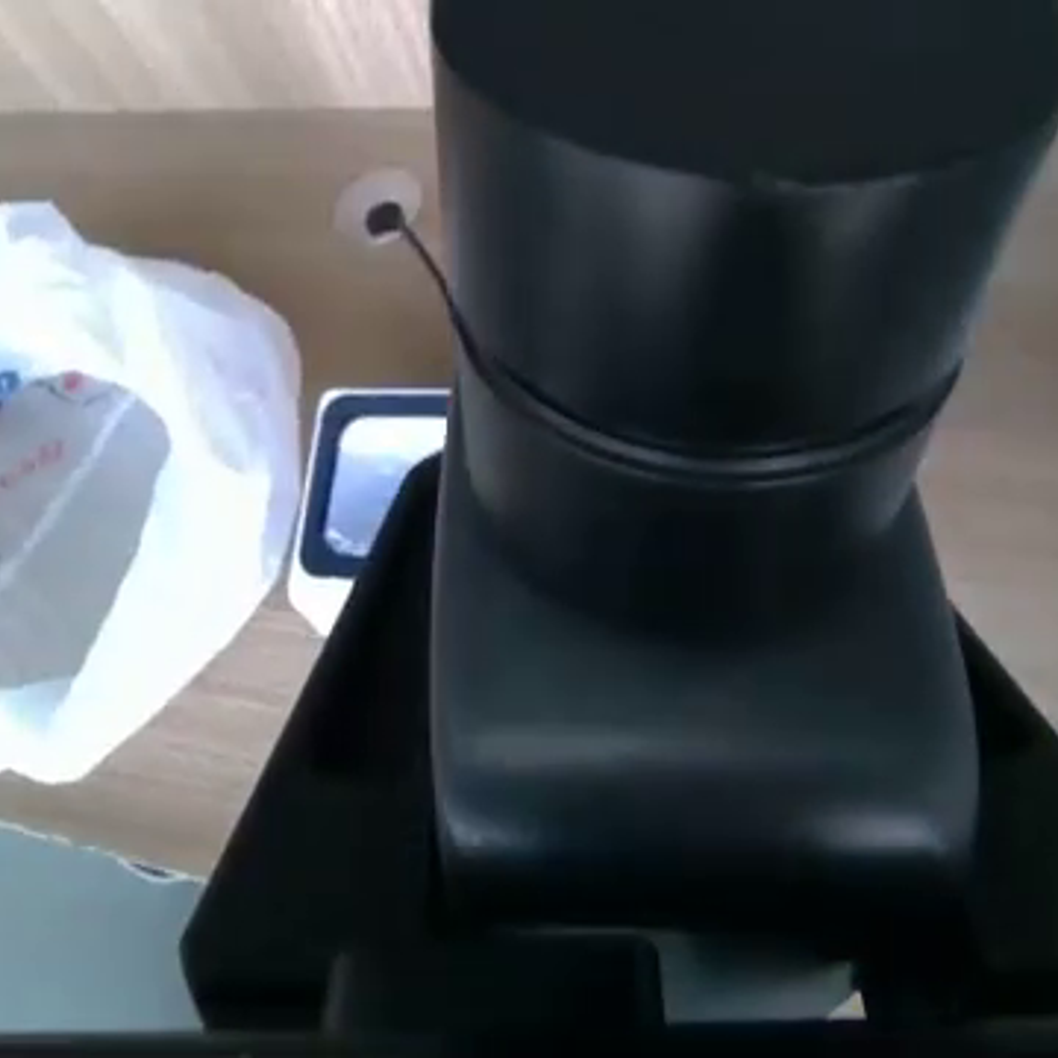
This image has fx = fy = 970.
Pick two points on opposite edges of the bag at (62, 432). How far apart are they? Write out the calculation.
Physical size ≈ 25.3 cm
Endpoints: (3, 768), (95, 247)
Apparent size = √((95 - 3)² + (768 - 247)²) = 529 px
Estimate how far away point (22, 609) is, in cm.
52.4
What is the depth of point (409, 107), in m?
0.62
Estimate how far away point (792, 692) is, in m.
0.07
